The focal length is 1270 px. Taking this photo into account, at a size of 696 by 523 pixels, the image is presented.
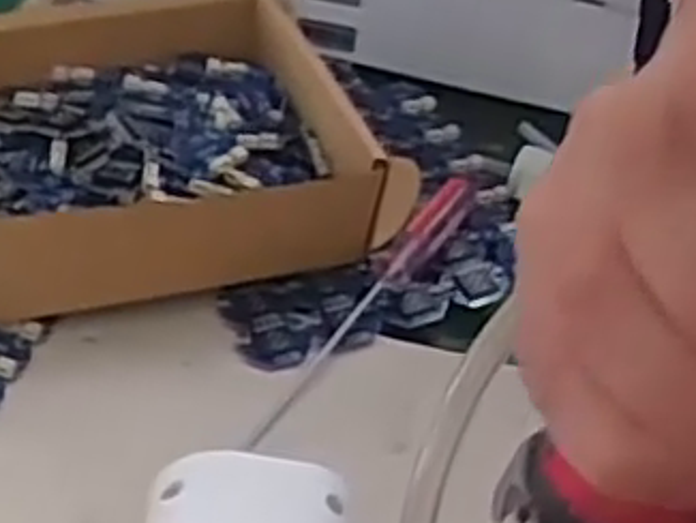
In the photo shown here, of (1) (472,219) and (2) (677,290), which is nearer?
(2) (677,290)

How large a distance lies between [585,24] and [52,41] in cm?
24.7

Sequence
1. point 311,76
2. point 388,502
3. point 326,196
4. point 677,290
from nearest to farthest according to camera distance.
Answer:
point 677,290 < point 388,502 < point 326,196 < point 311,76

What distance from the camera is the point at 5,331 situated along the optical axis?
1.557 ft

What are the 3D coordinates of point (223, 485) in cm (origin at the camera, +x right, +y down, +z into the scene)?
(-3.8, 6.8, 38.5)

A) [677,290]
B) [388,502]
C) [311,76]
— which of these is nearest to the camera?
[677,290]

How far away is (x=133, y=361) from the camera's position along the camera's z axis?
1.605 feet

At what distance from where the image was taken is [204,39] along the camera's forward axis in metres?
0.575

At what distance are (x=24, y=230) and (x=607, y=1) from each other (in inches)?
11.79

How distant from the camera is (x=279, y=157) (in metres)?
0.536

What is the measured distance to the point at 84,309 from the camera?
1.600 ft

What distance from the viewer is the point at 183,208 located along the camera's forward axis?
1.564 feet

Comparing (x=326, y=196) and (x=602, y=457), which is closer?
(x=602, y=457)

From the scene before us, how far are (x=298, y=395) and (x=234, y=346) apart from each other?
34mm

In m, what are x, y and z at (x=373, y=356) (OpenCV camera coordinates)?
(0.010, 0.038, 0.507)

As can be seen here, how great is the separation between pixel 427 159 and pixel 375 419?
15.7 centimetres

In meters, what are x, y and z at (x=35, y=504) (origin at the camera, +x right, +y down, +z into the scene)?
(-0.105, 0.082, 0.428)

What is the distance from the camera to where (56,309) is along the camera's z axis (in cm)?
48.1

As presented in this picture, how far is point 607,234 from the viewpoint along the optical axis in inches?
7.51

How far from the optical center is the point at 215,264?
0.500m

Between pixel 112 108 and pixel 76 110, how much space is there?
15 mm

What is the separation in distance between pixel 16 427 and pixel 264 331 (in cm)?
10.7

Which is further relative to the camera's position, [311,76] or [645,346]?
[311,76]
